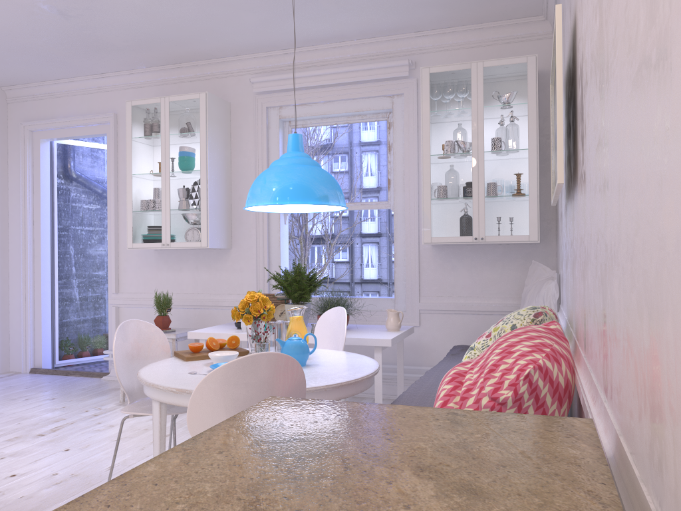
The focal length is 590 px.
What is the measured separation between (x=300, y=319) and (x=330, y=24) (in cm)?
259

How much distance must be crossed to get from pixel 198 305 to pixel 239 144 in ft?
4.93

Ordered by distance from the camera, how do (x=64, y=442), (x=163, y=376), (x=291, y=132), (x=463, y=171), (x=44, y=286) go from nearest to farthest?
(x=163, y=376) → (x=64, y=442) → (x=463, y=171) → (x=291, y=132) → (x=44, y=286)

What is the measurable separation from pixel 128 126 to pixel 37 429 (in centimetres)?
260

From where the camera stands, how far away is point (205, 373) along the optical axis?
8.71 feet

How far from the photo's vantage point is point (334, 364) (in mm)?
2836

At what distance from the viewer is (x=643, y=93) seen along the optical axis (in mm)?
790

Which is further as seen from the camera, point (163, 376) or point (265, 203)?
point (265, 203)

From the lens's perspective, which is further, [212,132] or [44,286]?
[44,286]

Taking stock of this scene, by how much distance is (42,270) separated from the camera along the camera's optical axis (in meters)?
6.06

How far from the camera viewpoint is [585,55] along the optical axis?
5.56 ft

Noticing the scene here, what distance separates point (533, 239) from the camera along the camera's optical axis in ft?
13.5

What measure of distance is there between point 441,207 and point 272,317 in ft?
5.79

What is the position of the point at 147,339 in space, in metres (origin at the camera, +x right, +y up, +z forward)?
(-1.00, -0.44, 3.07)

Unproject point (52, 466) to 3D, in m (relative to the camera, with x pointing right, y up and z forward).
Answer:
(-1.61, -1.17, 3.29)

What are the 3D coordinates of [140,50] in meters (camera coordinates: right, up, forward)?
(-1.71, 1.75, 5.05)

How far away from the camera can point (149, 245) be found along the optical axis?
510 cm

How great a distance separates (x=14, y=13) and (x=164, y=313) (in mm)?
2490

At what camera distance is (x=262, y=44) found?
16.1 feet

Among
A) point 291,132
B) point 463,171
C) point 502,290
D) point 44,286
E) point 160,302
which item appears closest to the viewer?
point 463,171

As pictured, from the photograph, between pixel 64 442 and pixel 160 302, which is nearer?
pixel 64 442

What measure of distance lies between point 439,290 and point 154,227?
2481 millimetres

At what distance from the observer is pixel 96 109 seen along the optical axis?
5.77 meters
